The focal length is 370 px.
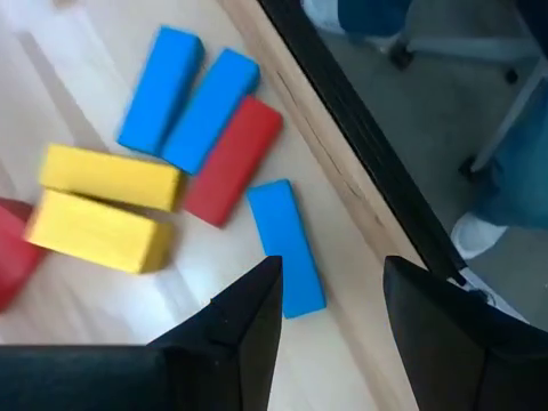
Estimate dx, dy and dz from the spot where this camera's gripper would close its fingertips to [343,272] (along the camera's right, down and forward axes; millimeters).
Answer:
(25, 20, 109)

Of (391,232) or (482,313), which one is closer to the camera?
(482,313)

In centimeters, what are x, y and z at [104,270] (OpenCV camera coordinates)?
(-9.9, 3.8, 22.1)

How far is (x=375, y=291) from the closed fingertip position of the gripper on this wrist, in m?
0.12

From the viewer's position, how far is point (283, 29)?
23.6cm

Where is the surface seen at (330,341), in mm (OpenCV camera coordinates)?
(33, 80, 213)

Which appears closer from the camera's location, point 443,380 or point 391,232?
point 443,380

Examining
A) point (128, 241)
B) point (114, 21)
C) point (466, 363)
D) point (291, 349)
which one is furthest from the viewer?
point (114, 21)

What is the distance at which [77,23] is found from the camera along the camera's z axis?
0.24 meters

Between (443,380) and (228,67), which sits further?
(228,67)

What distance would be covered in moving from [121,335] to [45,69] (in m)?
0.17

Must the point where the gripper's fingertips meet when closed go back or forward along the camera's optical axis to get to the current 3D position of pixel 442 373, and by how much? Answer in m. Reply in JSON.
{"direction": "back", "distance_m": 0.042}

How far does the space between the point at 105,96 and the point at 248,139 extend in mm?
96

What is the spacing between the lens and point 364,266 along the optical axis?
218mm

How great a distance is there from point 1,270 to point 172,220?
0.312 ft

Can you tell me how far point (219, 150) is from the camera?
213 millimetres

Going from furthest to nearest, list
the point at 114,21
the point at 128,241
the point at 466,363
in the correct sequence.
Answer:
the point at 114,21
the point at 128,241
the point at 466,363

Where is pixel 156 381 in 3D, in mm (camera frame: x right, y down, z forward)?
(-12, 17, 37)

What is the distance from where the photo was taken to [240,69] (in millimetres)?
217

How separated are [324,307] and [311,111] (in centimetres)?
12.0

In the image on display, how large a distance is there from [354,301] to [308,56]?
0.507ft

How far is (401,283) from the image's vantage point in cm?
8.7

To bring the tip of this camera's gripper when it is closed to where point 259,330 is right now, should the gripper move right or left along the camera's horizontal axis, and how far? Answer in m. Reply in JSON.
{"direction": "left", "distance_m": 0.019}

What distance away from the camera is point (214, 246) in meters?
0.22

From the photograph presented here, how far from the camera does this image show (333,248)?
219 mm

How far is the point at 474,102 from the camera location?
818 millimetres

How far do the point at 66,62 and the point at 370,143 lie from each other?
0.20m
